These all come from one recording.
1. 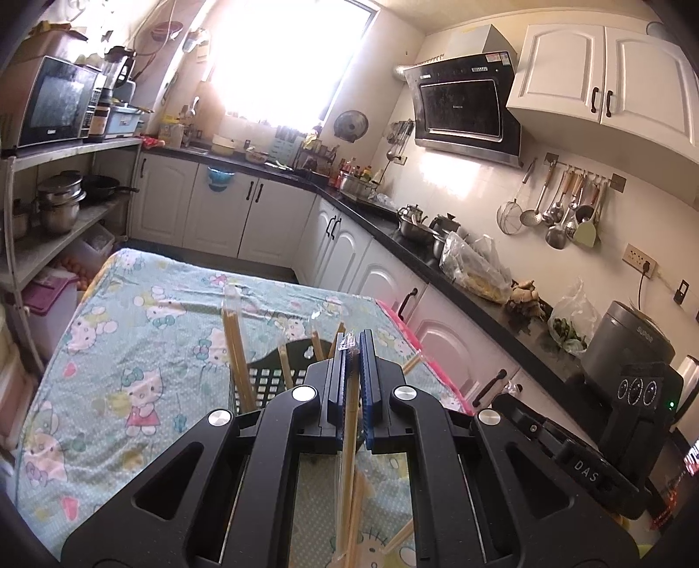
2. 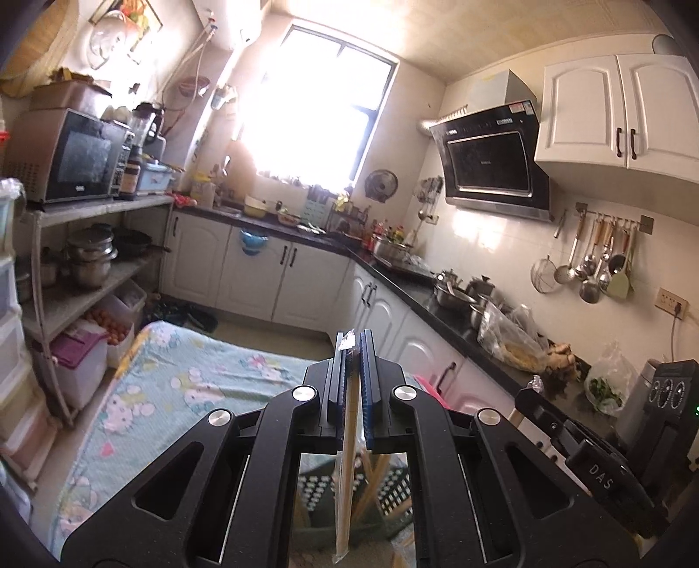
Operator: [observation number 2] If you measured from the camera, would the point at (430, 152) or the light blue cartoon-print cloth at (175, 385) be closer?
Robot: The light blue cartoon-print cloth at (175, 385).
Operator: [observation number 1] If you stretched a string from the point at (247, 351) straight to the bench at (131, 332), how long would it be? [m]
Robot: Approx. 0.217 m.
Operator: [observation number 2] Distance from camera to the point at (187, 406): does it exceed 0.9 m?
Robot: No.
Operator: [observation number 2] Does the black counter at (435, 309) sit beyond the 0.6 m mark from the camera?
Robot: Yes.
